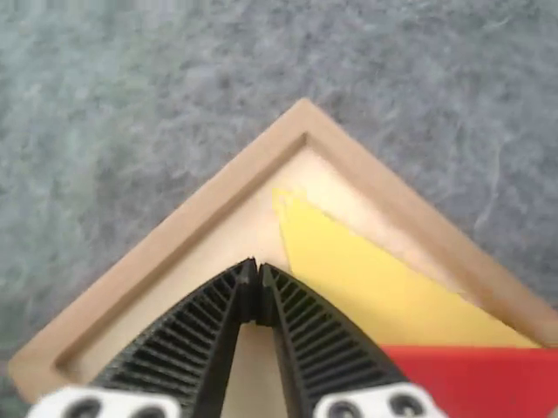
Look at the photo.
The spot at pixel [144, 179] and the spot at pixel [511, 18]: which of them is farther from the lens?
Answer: the spot at pixel [511, 18]
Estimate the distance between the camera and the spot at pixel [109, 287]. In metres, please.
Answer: 0.122m
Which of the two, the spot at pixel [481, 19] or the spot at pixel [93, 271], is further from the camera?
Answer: the spot at pixel [481, 19]
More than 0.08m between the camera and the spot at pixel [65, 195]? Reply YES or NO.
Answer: YES
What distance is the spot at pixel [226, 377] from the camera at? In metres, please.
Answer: 0.100m
